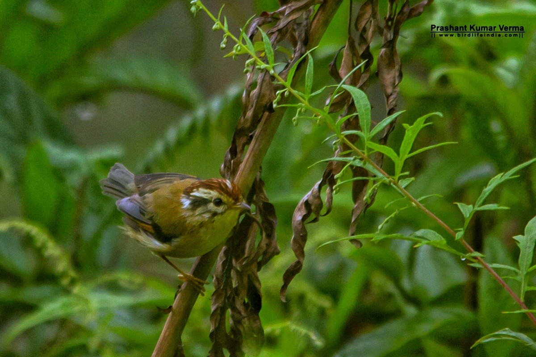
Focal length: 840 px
1. Would you say the bird @ (175, 212) is wider than 4 inches?
No.
2. depth of the bird @ (175, 212)
20.1 inches.
